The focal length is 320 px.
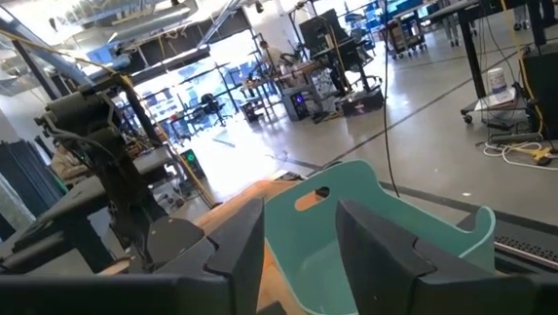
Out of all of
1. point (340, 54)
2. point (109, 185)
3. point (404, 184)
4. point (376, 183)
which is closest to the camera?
point (109, 185)

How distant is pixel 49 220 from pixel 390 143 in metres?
2.756

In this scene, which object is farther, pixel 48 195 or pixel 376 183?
pixel 48 195

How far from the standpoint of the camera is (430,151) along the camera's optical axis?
101.10 inches

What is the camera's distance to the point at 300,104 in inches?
216.06

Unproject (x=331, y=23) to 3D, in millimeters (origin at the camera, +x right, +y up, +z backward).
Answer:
(746, 1896, -4465)

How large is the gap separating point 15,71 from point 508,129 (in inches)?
244.11

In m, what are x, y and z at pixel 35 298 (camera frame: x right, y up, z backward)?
(-0.027, -0.016, -0.034)

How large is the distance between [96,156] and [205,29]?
5849 mm

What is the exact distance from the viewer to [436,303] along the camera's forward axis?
53 millimetres

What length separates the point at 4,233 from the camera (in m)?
4.300

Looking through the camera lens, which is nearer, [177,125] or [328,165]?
[328,165]

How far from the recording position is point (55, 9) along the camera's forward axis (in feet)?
12.577

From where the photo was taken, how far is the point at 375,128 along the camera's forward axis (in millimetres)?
3603

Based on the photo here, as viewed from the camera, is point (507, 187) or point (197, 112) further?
point (197, 112)

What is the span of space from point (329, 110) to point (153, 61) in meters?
3.300

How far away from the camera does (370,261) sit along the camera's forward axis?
7.8 centimetres

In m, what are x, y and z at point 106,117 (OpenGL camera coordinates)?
(-0.254, 0.059, -0.459)

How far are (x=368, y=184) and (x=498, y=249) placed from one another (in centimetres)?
17.6

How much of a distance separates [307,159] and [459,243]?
329.2 centimetres

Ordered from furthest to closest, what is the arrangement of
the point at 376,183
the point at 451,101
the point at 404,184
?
1. the point at 451,101
2. the point at 404,184
3. the point at 376,183

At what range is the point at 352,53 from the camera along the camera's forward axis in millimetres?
4659

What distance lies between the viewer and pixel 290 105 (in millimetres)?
5574
